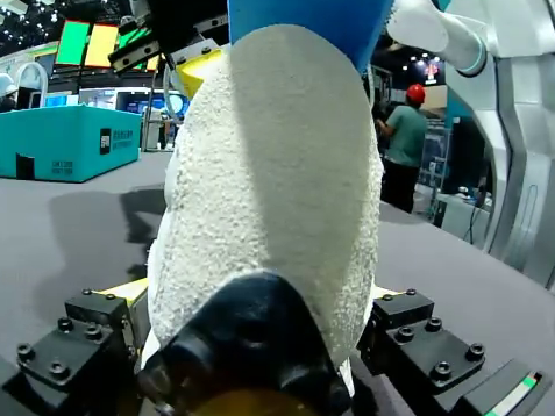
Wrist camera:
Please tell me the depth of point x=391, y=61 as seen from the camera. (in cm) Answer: Depth: 394.6 centimetres.
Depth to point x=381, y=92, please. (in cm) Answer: I'd estimate 249.4 centimetres.
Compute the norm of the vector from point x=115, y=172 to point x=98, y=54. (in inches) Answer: approx 220.7 inches
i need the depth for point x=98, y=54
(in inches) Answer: It's 136.2 inches away.
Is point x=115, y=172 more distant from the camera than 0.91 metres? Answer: no
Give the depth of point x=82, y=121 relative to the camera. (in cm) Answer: I'd estimate 30.1 centimetres.
